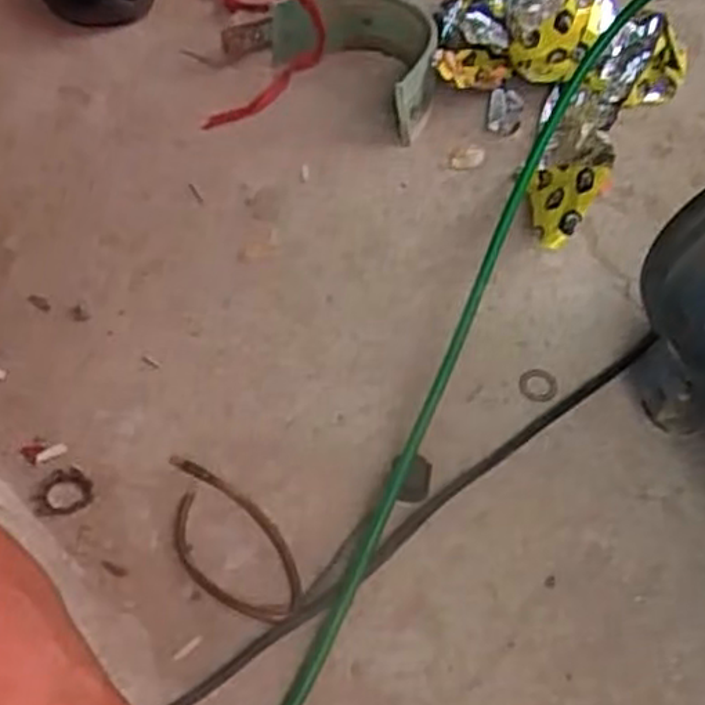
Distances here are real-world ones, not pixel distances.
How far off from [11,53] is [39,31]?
1.62 inches

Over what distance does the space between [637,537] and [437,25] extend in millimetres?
496

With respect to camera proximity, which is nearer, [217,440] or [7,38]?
[217,440]

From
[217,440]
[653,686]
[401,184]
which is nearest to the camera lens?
[653,686]

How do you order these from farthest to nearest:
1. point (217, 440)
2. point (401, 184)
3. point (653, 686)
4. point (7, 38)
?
point (7, 38)
point (401, 184)
point (217, 440)
point (653, 686)

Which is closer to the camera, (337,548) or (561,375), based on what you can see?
(337,548)

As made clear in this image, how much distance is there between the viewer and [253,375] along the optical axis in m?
0.692

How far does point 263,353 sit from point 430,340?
12.7cm

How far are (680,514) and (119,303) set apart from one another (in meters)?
0.446

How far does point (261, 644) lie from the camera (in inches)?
22.21

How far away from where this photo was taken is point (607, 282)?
0.750 metres

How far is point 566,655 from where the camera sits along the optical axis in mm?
576

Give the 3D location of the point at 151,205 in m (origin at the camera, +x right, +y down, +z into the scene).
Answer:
(-0.171, -0.125, 0.795)

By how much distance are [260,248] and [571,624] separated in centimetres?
38.2

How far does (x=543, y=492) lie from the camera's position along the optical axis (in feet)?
2.090

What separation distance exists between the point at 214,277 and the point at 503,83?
33.3 cm

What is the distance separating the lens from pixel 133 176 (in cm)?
80.7

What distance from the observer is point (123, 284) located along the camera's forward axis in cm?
74.5

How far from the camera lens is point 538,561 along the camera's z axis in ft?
2.001

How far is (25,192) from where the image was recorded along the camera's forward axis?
800mm

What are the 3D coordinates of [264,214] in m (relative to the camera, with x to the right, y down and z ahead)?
(-0.075, -0.117, 0.792)

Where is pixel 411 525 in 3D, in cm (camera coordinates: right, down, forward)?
(3.9, 11.5, 61.8)

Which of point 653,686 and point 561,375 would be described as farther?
point 561,375
